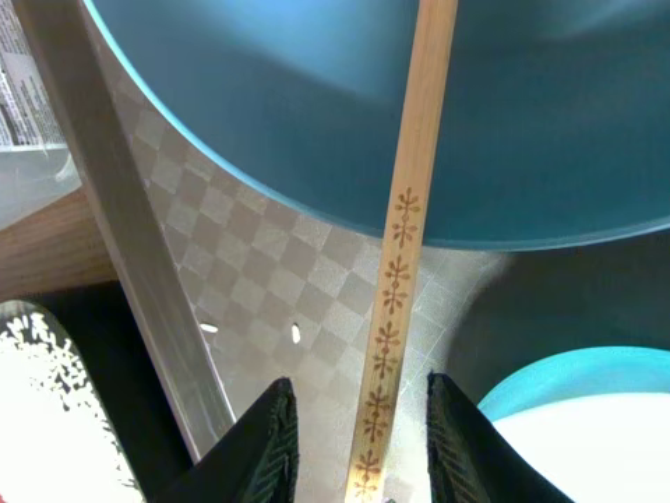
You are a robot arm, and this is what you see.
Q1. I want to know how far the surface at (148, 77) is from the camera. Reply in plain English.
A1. Close to 10.9 centimetres.

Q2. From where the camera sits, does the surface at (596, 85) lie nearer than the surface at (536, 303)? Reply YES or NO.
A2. YES.

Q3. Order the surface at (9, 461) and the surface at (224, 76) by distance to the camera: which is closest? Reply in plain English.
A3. Pretty sure it's the surface at (224, 76).

